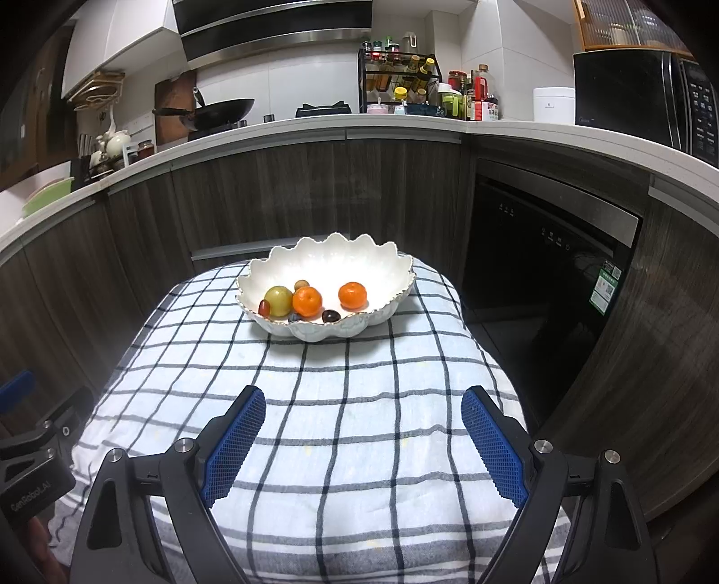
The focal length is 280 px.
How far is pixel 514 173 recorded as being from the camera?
542 mm

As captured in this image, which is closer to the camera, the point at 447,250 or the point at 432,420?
the point at 432,420

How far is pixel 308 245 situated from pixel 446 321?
0.307 m

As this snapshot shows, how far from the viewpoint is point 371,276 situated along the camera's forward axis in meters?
0.504

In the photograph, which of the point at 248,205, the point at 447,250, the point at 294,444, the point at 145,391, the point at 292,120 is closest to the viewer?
the point at 294,444

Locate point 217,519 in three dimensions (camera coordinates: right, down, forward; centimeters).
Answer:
(-13.4, 19.2, 17.3)

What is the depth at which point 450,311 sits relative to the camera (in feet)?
1.416

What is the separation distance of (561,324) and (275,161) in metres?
0.859

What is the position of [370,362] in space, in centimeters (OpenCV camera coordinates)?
(0.9, 6.8, 35.0)

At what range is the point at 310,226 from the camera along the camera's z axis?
0.851 meters

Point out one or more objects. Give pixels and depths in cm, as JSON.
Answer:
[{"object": "soft woven cloth", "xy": [315, 471], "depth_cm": 22.7}, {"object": "tabletop", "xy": [359, 404], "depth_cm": 29.6}, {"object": "duller yellow-green fruit", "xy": [277, 301], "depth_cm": 40.6}, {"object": "white bowl", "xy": [327, 269], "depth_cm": 53.5}]

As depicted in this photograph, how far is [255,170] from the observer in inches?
28.46

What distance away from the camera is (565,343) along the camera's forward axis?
0.449m

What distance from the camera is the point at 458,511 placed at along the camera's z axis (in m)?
0.182

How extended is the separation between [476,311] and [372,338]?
1.976 feet

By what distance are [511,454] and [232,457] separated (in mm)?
88

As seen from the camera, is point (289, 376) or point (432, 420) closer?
point (432, 420)

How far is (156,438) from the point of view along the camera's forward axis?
0.771ft
